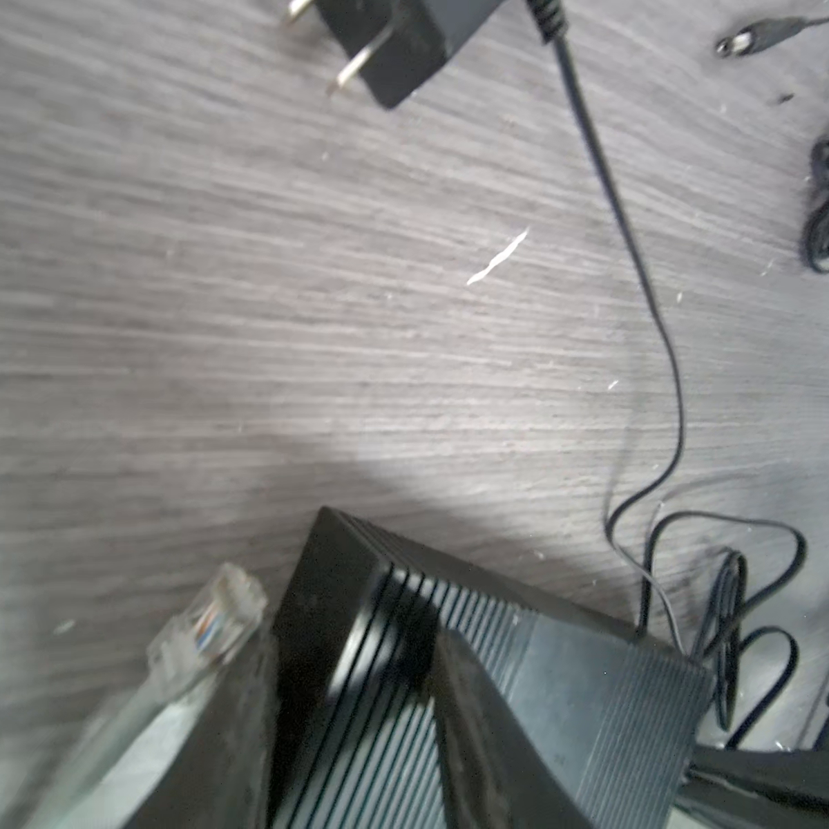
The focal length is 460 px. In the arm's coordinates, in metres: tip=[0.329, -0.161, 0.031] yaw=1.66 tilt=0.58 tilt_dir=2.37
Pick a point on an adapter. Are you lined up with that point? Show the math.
Adapter: pixel (398, 39)
Going straight down, the gripper lands at: (348, 665)
Error right in the image ≈ 0.010 m
Error up in the image ≈ 0.114 m
Image right, in the arm's axes = (cos(yaw), sin(yaw)) = (cos(1.66), sin(1.66)) = (-0.089, 0.996)
Image up, in the arm's axes = (-sin(yaw), cos(yaw)) = (-0.996, -0.089)
Move = error right × image right + error up × image up = 0.010 × (-0.089, 0.996) + 0.114 × (-0.996, -0.089) = (-0.114, 0.000) m
Goal = tip + move = (0.329, -0.161) + (-0.114, 0.000) = (0.215, -0.161) m
Length of the move = √((-0.114)² + 0.000²) = 0.114 m
Lined up (within 0.02 m)? 0.114 ≥ 0.02, so no
